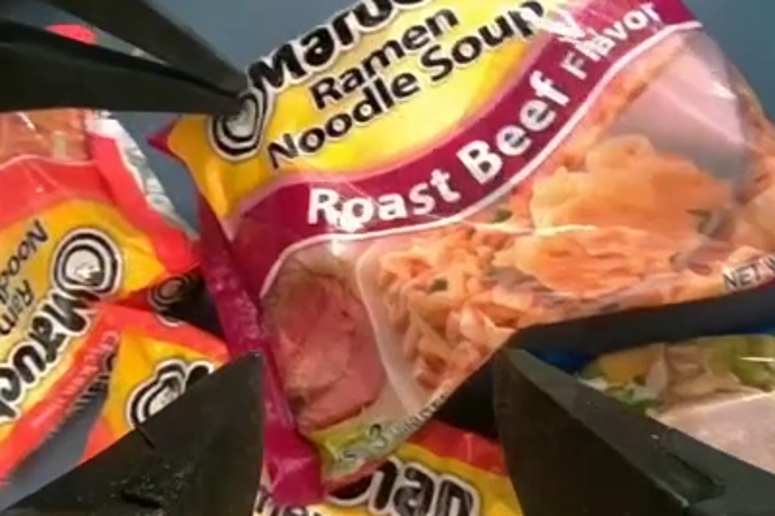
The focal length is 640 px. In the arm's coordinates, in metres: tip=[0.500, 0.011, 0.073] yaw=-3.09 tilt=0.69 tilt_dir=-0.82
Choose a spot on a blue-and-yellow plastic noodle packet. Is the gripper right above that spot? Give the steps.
Blue-and-yellow plastic noodle packet: at (768, 387)
Spot straight below the gripper: (428, 385)
Offset right in the picture ≈ 0.056 m
Offset up in the picture ≈ -0.001 m
Picture right, in the arm's axes = (cos(yaw), sin(yaw)) = (cos(-3.09), sin(-3.09)) = (-0.999, -0.052)
Picture up, in the arm's axes = (-sin(yaw), cos(yaw)) = (0.052, -0.999)
Move = offset right × picture right + offset up × picture up = 0.056 × (-0.999, -0.052) + (-0.001) × (0.052, -0.999) = (-0.056, -0.002) m
Goal = tip + move = (0.500, 0.011) + (-0.056, -0.002) = (0.444, 0.009) m
Length of the move = √((-0.056)² + (-0.002)²) = 0.056 m
Lined up (within 0.02 m)? 0.056 ≥ 0.02, so no
